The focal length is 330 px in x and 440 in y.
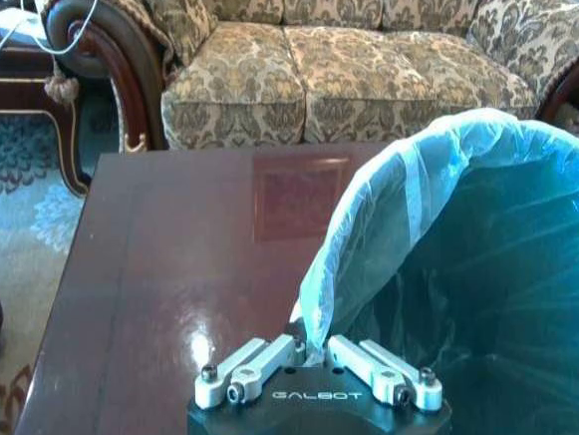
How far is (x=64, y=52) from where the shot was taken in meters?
1.006

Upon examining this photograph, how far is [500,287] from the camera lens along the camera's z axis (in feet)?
1.026

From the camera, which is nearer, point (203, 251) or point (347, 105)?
point (203, 251)

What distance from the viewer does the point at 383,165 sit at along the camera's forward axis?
0.217 metres

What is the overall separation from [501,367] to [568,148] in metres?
0.179

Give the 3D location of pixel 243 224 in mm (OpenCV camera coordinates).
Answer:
(-95, 11, 673)

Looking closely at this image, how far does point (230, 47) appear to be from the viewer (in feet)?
4.269

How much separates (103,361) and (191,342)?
0.125 metres

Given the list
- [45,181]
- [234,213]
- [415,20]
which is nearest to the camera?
[234,213]

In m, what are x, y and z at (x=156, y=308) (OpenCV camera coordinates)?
(-0.218, 0.112, 0.528)

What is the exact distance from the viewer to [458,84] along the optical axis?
1.345 m

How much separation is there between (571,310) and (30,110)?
59.48 inches

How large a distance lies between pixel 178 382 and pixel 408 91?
115.7 cm

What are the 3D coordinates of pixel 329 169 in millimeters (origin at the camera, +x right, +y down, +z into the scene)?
(102, -93, 831)

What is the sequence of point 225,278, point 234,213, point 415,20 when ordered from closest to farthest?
point 225,278
point 234,213
point 415,20

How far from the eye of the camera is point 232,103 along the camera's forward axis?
114.5 cm

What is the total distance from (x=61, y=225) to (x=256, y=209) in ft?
3.328

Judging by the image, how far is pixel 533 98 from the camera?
1.401 metres

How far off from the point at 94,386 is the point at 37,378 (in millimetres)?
82

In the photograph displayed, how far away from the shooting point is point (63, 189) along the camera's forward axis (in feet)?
4.539

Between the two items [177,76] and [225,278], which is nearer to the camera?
[225,278]

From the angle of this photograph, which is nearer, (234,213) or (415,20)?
(234,213)

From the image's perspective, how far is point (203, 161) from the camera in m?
0.802
